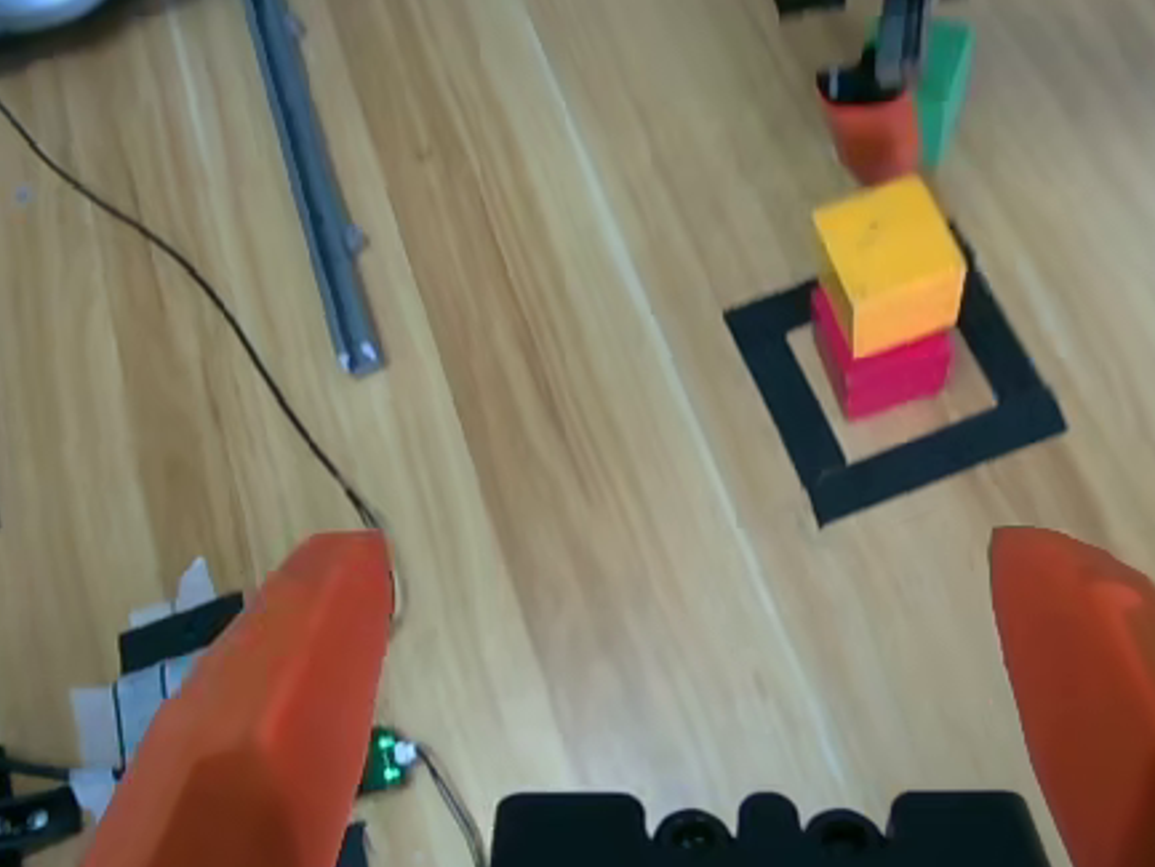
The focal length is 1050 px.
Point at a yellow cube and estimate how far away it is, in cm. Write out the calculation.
Pixel: (897, 260)
Opposite edges: (865, 194), (917, 337)
Apparent span = sqrt((917 - 865)**2 + (337 - 194)**2) = 152 px
Real span ~ 5.1 cm
Depth = focal length * real span / apparent span = 1050 * 5.1 / 152 = 35.2 cm
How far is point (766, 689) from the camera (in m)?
0.384
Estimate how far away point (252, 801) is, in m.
0.101
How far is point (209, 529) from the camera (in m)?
0.441
